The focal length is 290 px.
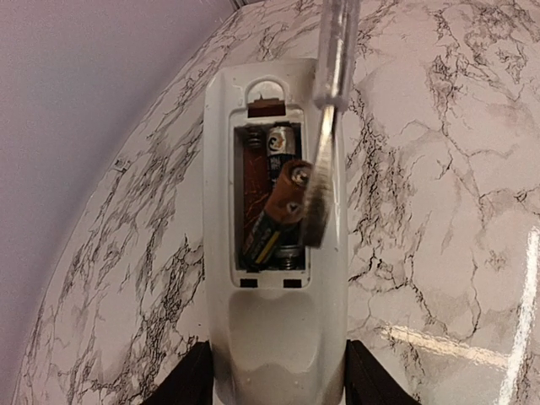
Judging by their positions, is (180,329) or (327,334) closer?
(327,334)

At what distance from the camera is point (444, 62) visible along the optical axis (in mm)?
264

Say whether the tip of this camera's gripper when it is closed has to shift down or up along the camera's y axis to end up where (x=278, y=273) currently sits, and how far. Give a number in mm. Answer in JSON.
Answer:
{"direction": "up", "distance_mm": 33}

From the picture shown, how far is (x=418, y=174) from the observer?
0.711 feet

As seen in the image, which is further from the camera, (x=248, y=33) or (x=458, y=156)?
(x=248, y=33)

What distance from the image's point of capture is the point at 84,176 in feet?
1.473

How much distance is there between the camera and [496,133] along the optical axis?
0.656ft

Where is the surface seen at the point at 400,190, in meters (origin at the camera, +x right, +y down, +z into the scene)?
(0.102, -0.015, 0.218)

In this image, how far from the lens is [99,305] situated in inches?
11.71

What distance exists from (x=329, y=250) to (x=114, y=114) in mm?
543

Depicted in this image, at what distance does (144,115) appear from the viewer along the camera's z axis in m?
0.493

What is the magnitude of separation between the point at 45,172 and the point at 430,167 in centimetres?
55.7

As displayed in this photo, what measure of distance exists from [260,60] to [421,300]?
15.91 inches

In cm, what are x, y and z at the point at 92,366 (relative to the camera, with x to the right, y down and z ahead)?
(-21.9, 18.9, 25.6)

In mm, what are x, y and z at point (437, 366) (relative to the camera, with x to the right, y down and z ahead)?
(106, 103, 146)

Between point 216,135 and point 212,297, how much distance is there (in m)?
0.055

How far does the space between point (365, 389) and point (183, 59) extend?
0.680m

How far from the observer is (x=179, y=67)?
1.829 feet

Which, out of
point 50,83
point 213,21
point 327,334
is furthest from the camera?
point 213,21

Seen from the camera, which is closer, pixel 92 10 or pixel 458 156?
pixel 458 156

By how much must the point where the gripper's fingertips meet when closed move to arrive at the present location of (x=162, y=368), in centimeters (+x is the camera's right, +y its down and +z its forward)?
(-10.7, 9.6, 13.1)

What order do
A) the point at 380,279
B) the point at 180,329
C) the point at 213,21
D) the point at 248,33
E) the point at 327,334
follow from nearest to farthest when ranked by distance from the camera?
the point at 327,334 → the point at 380,279 → the point at 180,329 → the point at 248,33 → the point at 213,21

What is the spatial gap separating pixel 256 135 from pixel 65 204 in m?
0.500

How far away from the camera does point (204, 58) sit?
0.512 metres

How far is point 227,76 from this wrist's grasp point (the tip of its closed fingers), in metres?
0.103

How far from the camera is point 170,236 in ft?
0.983

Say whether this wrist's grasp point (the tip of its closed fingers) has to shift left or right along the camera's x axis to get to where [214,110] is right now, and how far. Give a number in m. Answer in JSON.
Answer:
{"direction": "left", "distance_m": 0.023}
